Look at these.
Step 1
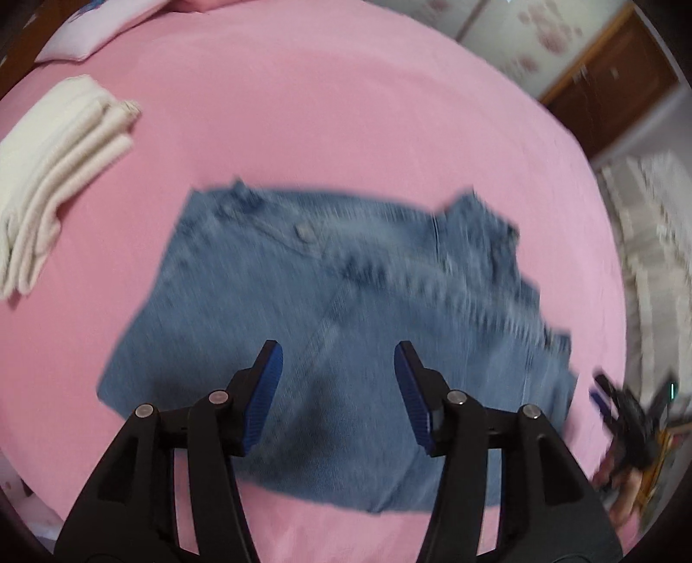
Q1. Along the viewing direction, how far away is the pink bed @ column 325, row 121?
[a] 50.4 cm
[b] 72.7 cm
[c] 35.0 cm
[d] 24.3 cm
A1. [c]

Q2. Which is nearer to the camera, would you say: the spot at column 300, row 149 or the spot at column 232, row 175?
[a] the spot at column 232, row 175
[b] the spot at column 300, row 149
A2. [a]

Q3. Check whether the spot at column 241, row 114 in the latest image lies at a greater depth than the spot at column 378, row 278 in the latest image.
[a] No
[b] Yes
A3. [b]

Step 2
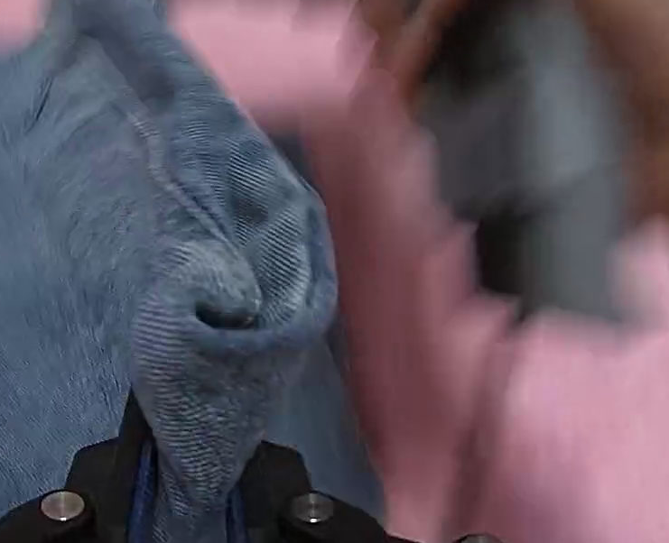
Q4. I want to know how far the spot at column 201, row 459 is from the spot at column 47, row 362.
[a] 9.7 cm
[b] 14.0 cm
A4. [b]

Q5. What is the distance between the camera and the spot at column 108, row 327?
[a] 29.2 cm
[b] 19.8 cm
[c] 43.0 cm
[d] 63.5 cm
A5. [b]

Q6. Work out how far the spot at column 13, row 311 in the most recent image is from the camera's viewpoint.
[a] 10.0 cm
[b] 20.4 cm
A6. [b]

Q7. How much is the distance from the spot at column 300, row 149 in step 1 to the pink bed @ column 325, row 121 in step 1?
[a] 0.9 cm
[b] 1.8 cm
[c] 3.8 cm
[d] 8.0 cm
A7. [d]

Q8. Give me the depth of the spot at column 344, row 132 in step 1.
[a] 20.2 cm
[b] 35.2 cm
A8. [b]

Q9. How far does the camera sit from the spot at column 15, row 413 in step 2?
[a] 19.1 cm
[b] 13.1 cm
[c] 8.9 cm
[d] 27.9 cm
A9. [a]

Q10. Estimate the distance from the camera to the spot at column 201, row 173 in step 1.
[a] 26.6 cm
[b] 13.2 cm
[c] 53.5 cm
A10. [a]

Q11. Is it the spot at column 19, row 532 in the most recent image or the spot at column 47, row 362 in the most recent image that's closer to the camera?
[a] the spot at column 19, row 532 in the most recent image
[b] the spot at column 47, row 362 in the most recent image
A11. [a]

